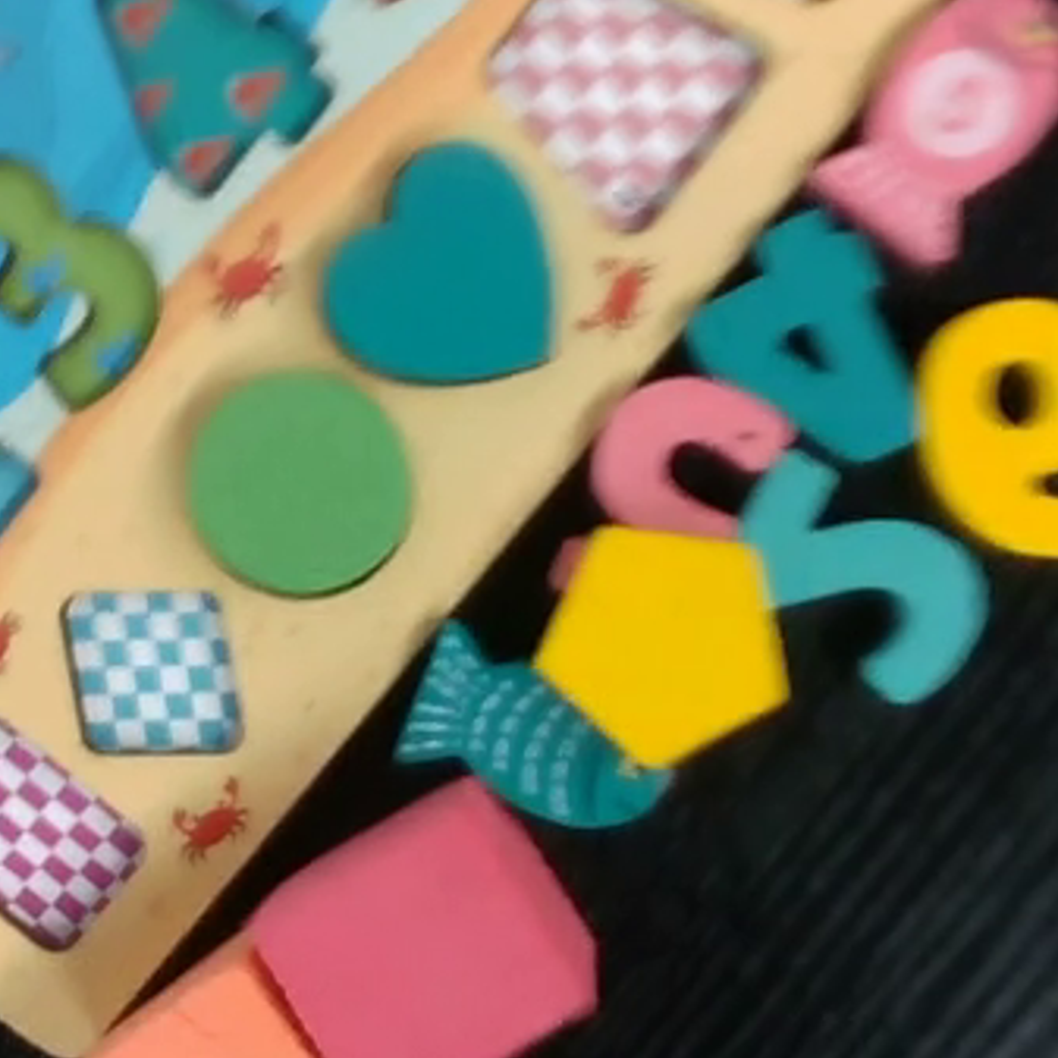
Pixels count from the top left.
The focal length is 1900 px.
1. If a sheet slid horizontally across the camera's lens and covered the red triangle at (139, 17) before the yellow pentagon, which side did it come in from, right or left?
left
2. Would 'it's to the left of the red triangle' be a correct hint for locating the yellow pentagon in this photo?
no
